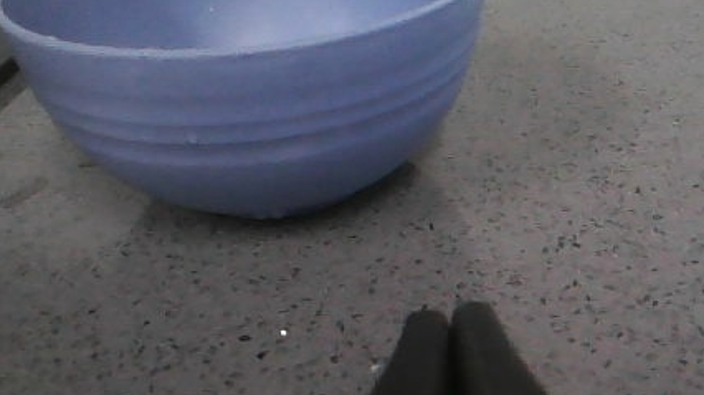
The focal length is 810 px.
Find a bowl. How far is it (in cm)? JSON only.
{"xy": [242, 58], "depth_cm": 19.2}
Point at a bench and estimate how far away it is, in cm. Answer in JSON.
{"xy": [663, 184], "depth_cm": 27.3}
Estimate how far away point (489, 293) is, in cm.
22.6
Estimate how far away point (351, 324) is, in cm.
21.5
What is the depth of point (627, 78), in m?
0.351
